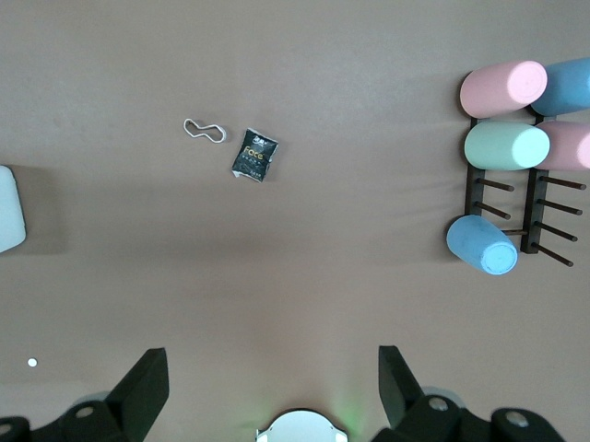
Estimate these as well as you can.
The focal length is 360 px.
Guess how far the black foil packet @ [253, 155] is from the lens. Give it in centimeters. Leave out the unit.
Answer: 58.2
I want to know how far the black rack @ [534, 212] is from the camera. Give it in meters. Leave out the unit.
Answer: 0.608
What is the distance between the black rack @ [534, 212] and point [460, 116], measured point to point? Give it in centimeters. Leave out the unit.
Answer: 21.3
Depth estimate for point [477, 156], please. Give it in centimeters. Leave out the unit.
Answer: 55.4
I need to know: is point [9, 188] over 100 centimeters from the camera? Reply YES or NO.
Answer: NO
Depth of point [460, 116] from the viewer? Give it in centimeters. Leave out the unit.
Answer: 57.7
